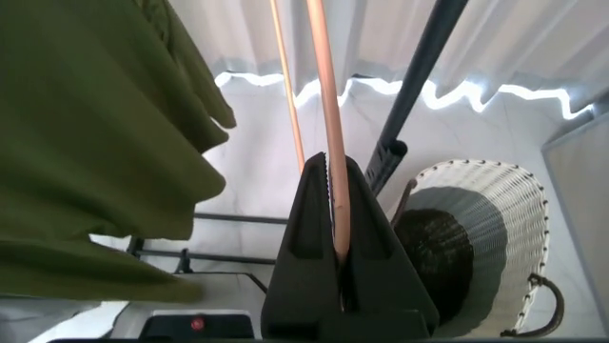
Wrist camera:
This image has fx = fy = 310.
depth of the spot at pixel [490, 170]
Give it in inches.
It's roughly 29.8 in from the lens.

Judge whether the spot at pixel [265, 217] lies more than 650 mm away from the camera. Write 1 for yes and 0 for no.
1

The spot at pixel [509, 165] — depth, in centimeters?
It's 72.9 cm away.

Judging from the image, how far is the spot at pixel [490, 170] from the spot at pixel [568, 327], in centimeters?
The distance is about 68.1 cm.

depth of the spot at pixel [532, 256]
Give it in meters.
Roughly 0.649 m.

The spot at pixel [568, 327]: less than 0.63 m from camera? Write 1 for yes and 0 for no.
0

